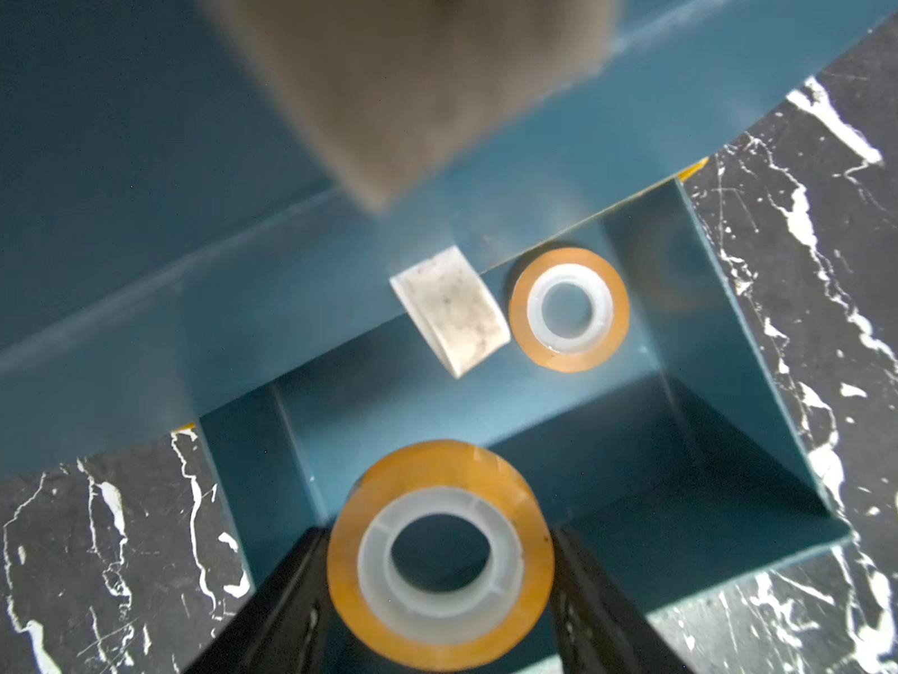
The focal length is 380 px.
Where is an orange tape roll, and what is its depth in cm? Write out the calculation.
Pixel: (500, 609)
Opposite edges: (347, 502), (541, 613)
Apparent span = √((541 − 347)² + (613 − 502)²) = 224 px
True span ≈ 5.0 cm
Distance from the camera = focal length × true span / apparent span = 380 × 5.0 / 224 = 8.5 cm
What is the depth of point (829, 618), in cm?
16.9
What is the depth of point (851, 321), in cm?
17.6
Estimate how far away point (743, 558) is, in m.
0.12
